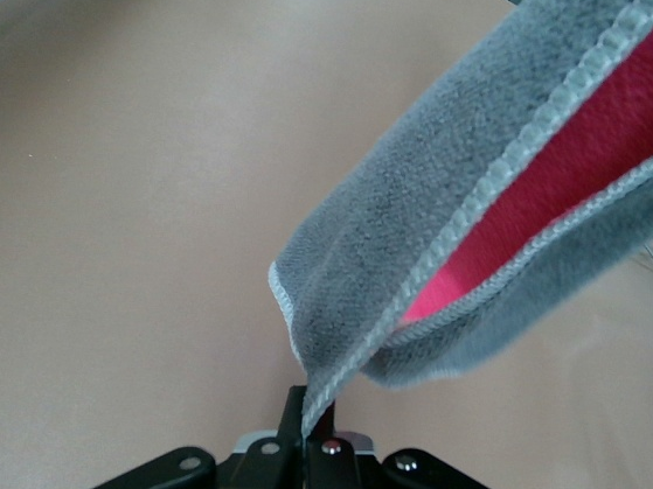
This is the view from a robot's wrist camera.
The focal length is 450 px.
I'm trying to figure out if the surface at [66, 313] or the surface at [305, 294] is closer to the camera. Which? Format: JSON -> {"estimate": "surface at [305, 294]"}
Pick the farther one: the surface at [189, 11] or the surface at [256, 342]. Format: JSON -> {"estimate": "surface at [189, 11]"}
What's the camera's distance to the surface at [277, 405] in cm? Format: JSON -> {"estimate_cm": 46.6}
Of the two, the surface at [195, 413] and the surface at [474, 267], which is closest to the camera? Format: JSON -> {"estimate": "surface at [474, 267]"}
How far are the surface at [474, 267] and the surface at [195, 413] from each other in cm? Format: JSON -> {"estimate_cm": 36.1}
